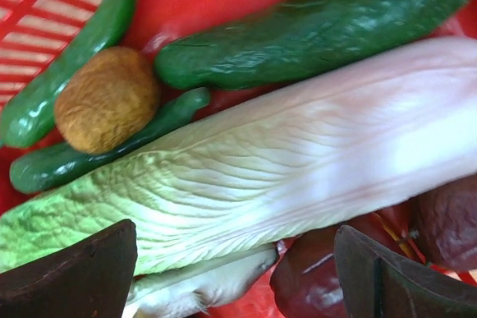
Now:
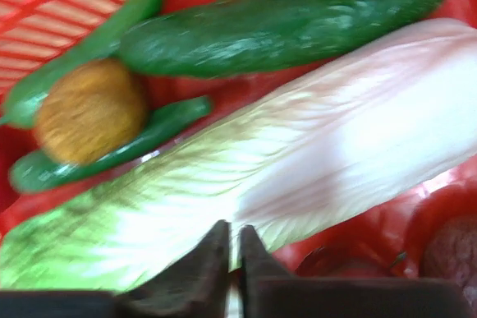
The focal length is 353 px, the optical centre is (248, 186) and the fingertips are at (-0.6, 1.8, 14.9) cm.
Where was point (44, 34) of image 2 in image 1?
[25, 52]
